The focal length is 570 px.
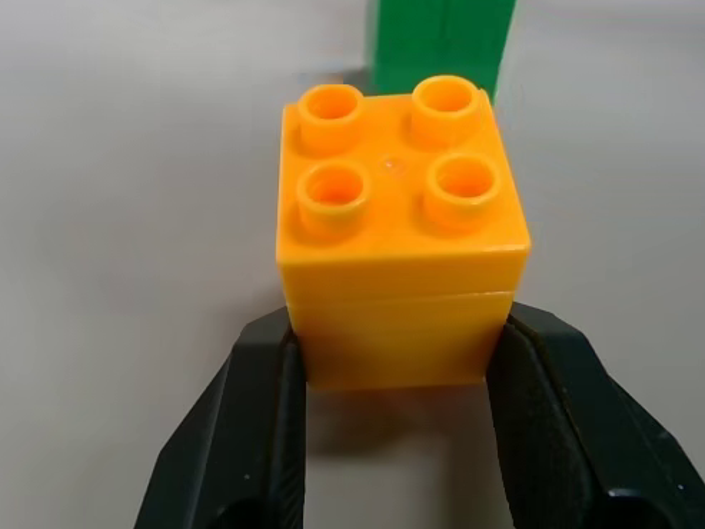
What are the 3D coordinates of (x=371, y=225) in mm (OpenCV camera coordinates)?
(2, -5, 77)

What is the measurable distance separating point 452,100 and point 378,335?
0.126 feet

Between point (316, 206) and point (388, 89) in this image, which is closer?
point (316, 206)

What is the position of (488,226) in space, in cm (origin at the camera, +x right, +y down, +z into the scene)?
(1.8, -0.5, 7.6)

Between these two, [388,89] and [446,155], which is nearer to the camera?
[446,155]

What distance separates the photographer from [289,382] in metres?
0.077

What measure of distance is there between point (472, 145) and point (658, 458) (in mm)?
49

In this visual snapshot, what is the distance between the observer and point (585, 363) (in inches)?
2.88

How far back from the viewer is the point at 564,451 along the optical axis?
63mm

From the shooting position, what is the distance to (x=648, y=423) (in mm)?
64

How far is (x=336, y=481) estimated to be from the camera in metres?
0.088

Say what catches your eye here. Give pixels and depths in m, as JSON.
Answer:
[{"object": "yellow cube", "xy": [401, 233], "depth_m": 0.076}, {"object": "green cube", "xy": [442, 12], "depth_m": 0.130}]

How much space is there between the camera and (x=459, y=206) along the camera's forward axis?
0.240 feet

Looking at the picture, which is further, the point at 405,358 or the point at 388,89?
the point at 388,89

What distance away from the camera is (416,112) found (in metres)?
0.085

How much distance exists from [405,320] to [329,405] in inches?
0.82

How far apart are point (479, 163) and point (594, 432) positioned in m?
0.038

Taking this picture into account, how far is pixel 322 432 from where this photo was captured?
0.091 metres
